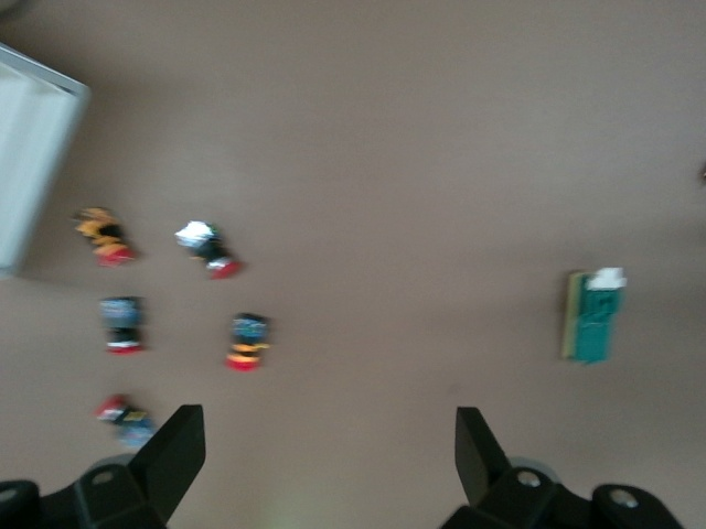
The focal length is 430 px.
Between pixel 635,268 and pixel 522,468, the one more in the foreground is pixel 522,468.
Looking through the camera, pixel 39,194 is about 0.574 m away.
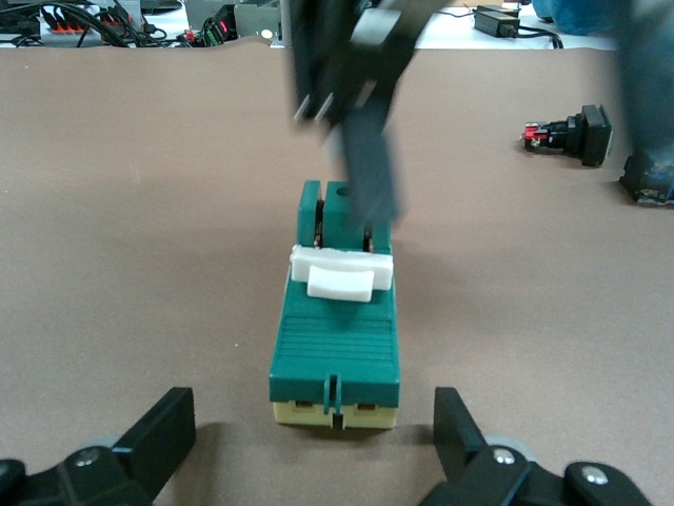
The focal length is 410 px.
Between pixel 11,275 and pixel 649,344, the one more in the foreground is pixel 649,344.
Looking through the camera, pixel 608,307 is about 0.200 m away.
